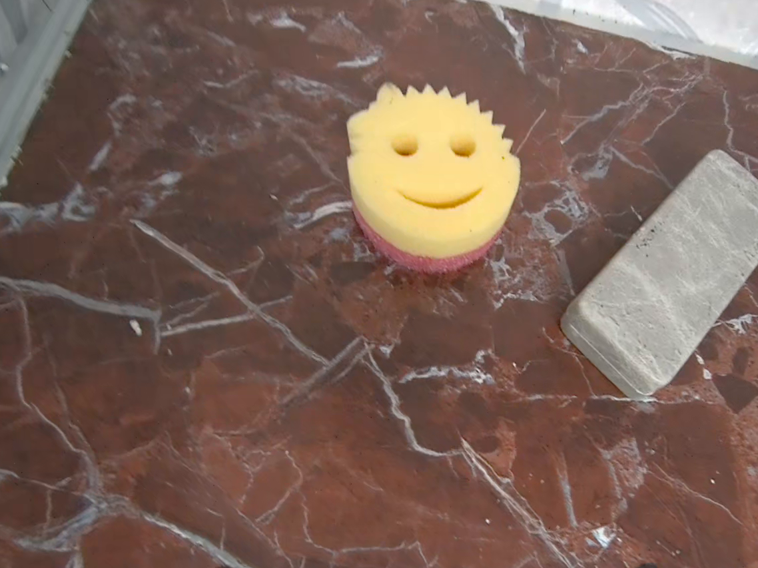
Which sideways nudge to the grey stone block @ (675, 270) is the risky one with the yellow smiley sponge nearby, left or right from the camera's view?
left

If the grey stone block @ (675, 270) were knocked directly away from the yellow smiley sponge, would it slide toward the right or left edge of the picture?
right

